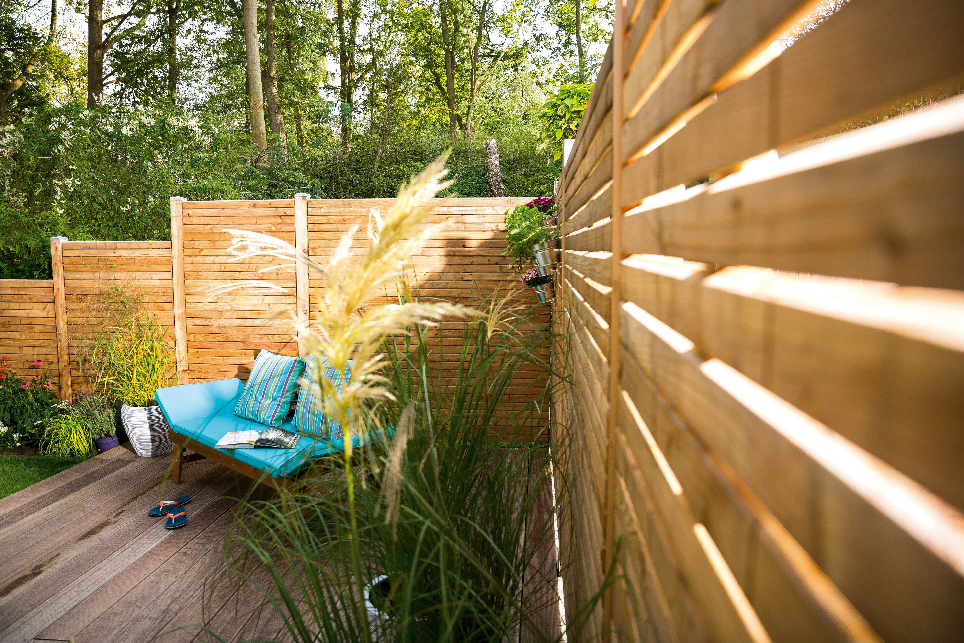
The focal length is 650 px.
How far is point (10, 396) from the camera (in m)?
5.84
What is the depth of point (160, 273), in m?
5.93
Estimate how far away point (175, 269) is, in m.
5.89
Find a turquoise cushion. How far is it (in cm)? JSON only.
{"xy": [260, 455], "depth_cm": 418.5}
